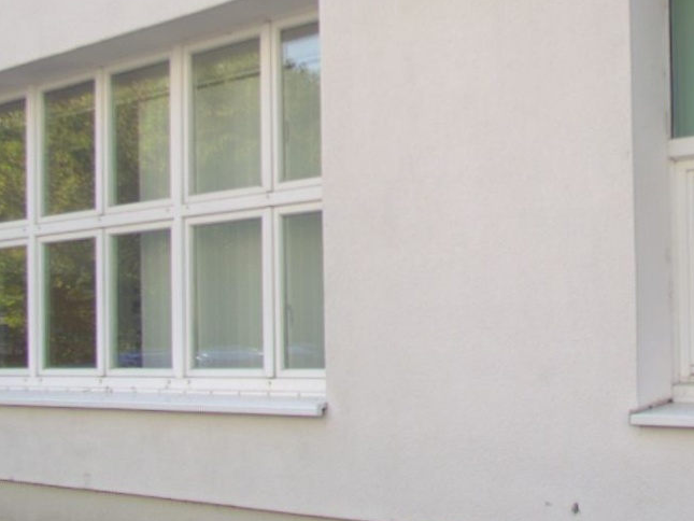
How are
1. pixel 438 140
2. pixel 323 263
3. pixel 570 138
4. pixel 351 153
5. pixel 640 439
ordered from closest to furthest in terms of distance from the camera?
pixel 640 439 → pixel 570 138 → pixel 438 140 → pixel 351 153 → pixel 323 263

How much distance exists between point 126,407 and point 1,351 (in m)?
4.38

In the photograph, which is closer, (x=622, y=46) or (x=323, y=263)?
(x=622, y=46)

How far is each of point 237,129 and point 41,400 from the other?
2325 mm

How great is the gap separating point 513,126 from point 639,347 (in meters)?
1.10

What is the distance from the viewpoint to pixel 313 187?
5919mm

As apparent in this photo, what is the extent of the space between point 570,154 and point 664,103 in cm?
44

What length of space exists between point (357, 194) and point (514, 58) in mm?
1053

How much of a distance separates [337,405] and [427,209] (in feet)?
3.50

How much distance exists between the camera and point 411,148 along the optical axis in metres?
5.03

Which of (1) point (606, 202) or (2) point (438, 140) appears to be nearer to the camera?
(1) point (606, 202)

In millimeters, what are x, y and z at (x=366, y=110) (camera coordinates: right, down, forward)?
(112, -697, 5223)

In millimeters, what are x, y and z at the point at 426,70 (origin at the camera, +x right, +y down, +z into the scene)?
(382, -847, 4984)

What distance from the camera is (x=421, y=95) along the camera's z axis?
498cm

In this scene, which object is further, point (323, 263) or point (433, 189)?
point (323, 263)

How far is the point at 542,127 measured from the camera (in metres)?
4.51

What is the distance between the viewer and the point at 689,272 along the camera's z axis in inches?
173

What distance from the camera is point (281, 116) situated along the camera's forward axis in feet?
20.5

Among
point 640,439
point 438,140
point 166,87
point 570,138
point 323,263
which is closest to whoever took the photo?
point 640,439

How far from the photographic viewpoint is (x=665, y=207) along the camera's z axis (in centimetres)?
436

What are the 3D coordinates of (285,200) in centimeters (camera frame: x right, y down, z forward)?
(-31, -32, 606)

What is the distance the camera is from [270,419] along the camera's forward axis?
18.4ft

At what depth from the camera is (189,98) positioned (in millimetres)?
6790
